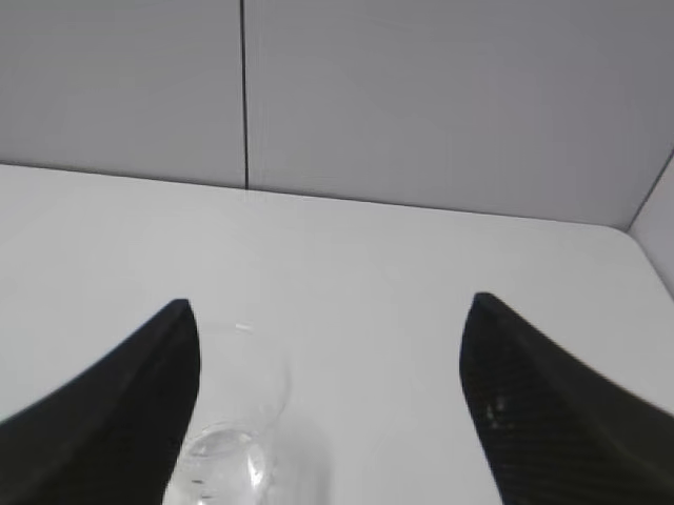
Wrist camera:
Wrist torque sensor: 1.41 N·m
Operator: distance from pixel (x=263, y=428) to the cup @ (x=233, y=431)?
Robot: Around 18 mm.
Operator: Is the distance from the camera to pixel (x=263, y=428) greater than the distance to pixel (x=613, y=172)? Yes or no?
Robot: No.
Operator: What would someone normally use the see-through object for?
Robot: Holding a drink
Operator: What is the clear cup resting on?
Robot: The clear cup is on a white surface.
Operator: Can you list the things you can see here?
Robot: A clear cup, a white surface, grey panels behind it and two dark gripper fingers.
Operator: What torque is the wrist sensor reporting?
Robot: 1.41 N·m
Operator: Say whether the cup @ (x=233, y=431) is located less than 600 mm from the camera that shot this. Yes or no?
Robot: Yes.
